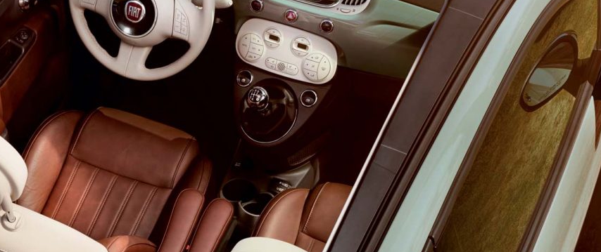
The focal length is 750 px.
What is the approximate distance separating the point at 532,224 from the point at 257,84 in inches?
47.3

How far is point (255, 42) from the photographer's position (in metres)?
2.78

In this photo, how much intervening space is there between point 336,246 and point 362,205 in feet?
0.32

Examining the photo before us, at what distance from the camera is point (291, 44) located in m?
2.76

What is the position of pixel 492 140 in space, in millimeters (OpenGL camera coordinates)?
(432, -31, -1714)

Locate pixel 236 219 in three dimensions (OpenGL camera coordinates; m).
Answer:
(-0.24, -0.35, -2.82)

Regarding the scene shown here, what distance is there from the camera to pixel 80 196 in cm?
252

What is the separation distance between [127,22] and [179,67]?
236mm

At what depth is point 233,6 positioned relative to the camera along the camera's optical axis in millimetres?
2805

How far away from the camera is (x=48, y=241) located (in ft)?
6.13

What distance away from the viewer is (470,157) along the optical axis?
1.60 m

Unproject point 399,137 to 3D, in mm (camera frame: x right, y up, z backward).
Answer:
(202, -24, -1545)

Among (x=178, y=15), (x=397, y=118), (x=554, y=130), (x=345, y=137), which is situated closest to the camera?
(x=397, y=118)

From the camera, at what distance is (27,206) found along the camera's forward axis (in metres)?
2.43

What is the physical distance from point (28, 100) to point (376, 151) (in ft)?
5.24

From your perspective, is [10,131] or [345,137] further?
[345,137]

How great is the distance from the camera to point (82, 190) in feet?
8.30

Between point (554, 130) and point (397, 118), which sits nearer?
point (397, 118)

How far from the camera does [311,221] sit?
2.44m

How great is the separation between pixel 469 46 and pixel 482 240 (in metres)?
0.50

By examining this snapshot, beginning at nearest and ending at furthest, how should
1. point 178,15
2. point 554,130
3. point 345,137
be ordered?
point 554,130 < point 178,15 < point 345,137

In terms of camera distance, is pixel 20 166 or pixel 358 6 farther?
pixel 358 6

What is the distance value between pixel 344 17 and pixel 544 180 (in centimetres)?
94
